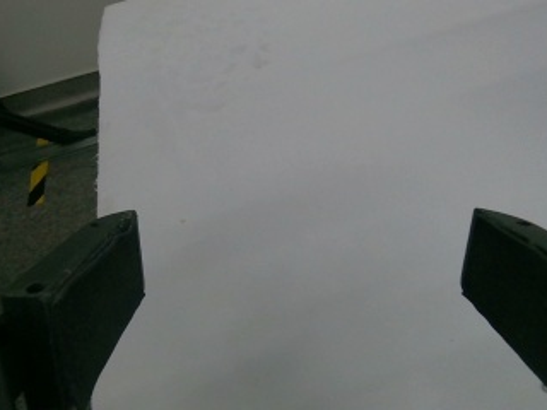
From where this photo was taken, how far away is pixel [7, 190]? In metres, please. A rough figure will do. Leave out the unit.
1.14
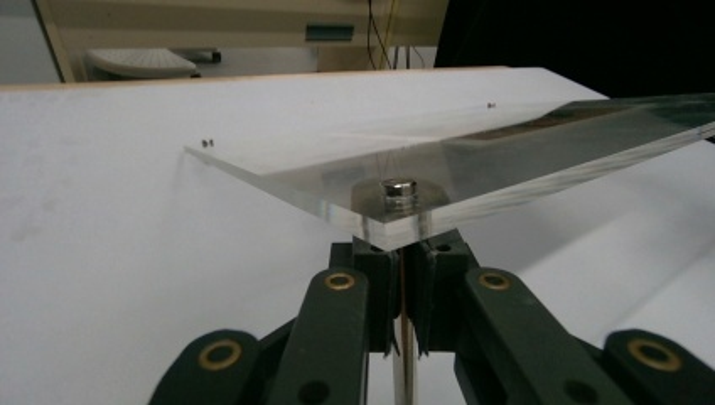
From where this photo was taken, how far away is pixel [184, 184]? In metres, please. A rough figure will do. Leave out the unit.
0.24
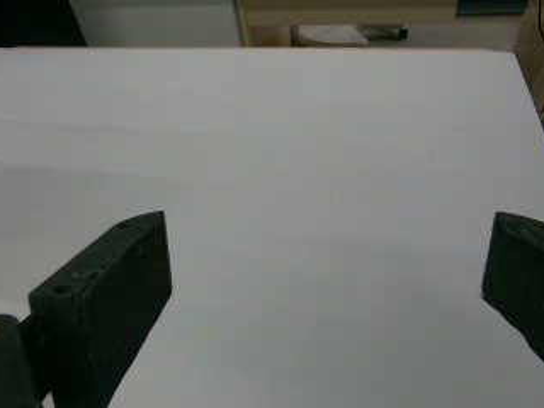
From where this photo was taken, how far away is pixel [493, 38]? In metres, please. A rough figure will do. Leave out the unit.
1.77
